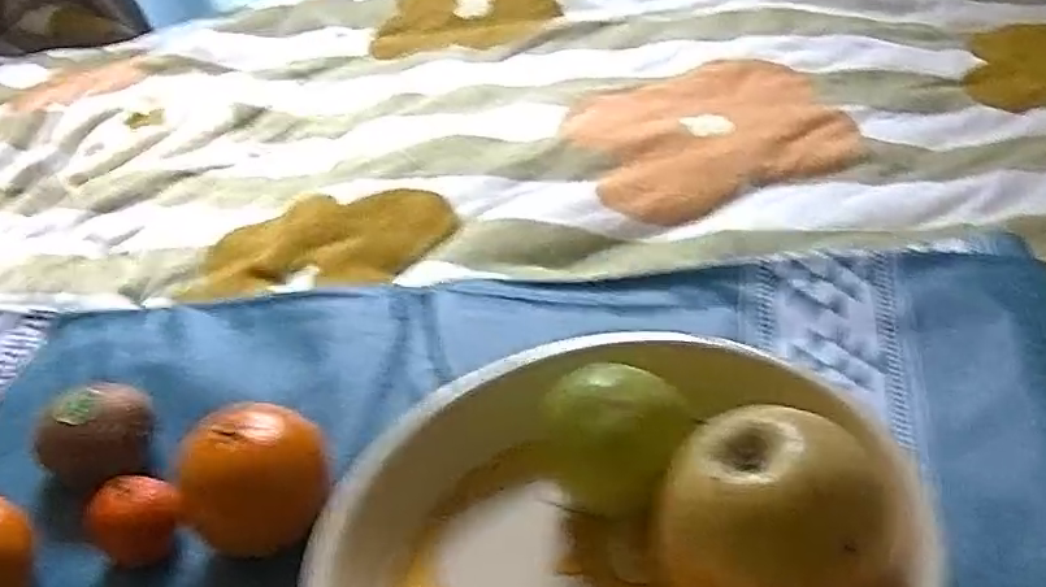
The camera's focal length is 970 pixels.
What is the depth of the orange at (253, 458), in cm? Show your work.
True size ~ 5.8 cm
Edge pixels: (253, 404), (253, 556)
Apparent size = 556 - 404 = 152 px
Depth = focal length * true size / apparent size = 970 * 5.8 / 152 = 37.0 cm
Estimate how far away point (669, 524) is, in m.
0.291
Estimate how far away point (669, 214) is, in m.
0.835
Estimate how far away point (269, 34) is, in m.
1.293
